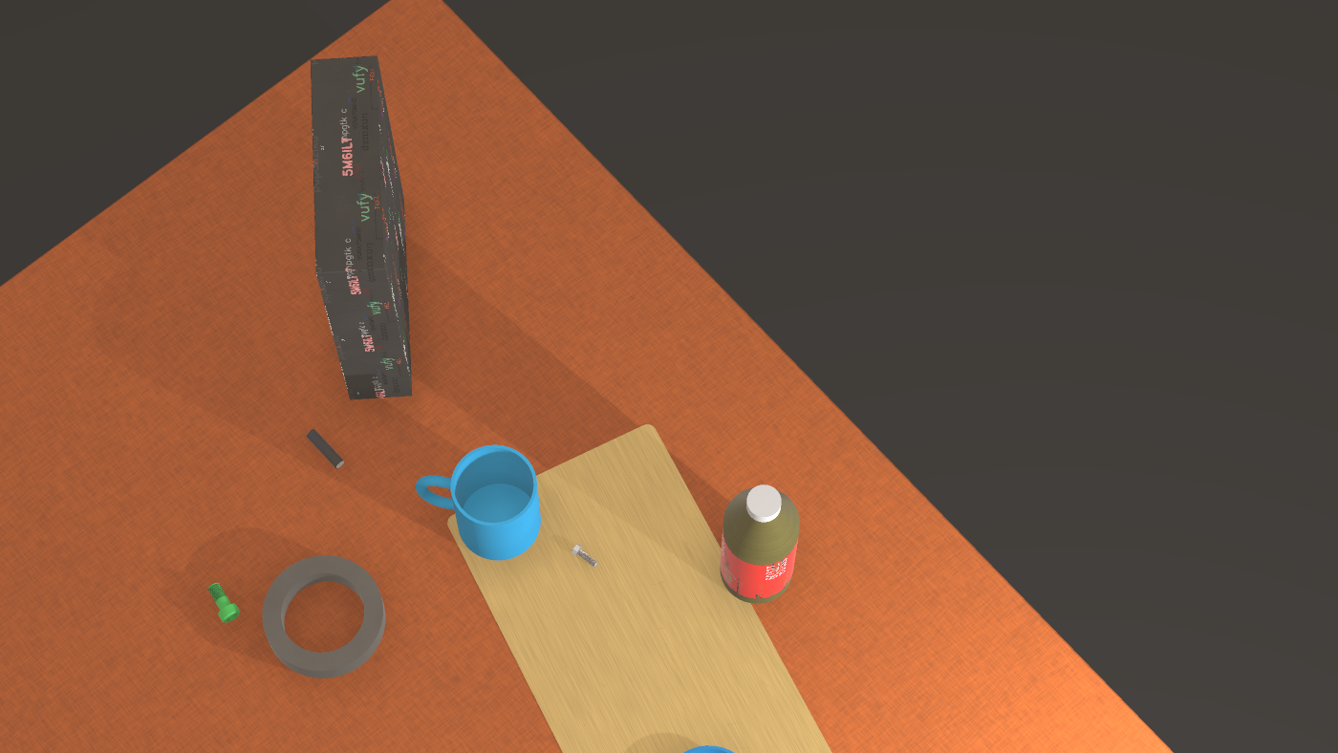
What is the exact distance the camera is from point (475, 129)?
2.696 m

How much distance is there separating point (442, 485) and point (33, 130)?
141.6 centimetres

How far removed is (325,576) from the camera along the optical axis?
2499 millimetres

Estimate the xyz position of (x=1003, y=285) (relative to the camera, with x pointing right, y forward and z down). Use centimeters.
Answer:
(44.1, 356.5, -12.0)

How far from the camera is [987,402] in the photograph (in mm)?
3501

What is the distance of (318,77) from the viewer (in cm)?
239.1

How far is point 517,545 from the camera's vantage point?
2496mm

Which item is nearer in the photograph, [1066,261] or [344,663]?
[344,663]

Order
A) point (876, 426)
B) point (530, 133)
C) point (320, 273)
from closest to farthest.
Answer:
point (320, 273)
point (530, 133)
point (876, 426)

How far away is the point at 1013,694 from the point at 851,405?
1.056m

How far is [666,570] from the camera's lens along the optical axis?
2518 mm

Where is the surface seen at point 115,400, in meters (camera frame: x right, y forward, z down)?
(-0.528, 2.581, 0.023)

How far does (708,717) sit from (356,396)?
0.456 meters

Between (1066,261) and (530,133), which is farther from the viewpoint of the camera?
(1066,261)

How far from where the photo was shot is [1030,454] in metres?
3.473

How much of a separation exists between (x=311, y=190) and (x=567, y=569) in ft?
1.540

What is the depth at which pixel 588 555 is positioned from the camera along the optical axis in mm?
2516
